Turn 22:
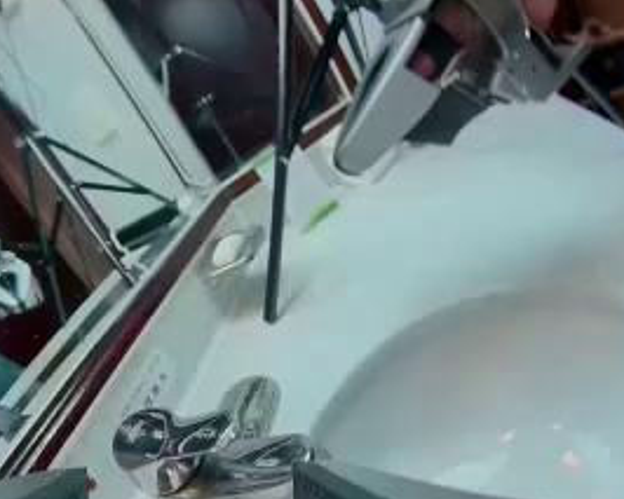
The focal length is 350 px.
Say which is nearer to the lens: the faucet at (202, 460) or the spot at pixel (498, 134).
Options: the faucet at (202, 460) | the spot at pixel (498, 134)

the faucet at (202, 460)

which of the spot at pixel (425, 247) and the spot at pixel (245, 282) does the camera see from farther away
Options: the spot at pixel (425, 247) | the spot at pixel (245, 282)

the spot at pixel (245, 282)

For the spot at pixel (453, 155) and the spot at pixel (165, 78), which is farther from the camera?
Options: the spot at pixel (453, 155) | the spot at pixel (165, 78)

the spot at pixel (165, 78)

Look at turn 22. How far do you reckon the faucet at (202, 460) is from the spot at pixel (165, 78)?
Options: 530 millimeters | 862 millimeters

862 millimeters

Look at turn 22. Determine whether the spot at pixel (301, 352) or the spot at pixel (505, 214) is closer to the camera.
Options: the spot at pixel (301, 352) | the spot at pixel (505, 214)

the spot at pixel (301, 352)

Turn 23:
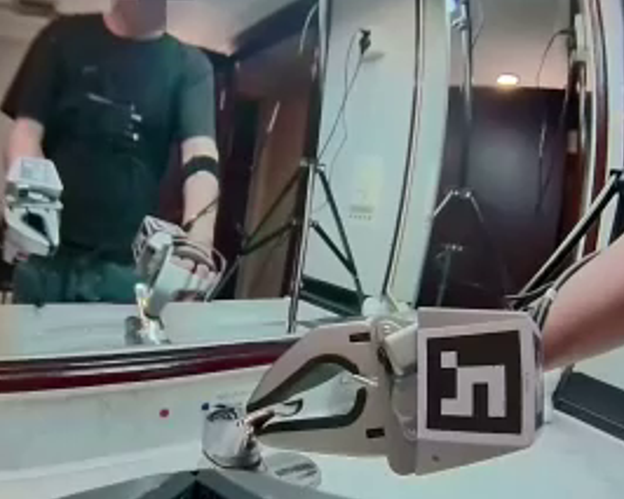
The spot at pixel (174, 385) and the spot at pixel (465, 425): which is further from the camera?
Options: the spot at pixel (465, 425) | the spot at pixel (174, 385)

the spot at pixel (174, 385)

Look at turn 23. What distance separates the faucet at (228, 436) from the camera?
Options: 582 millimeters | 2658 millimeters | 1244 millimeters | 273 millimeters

273 millimeters

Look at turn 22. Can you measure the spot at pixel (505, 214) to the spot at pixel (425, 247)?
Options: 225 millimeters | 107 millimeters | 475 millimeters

107 millimeters

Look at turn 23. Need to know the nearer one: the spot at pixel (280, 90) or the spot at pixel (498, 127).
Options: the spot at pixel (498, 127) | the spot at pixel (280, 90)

the spot at pixel (498, 127)

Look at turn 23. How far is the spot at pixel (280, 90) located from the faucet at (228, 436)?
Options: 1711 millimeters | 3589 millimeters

1711 millimeters

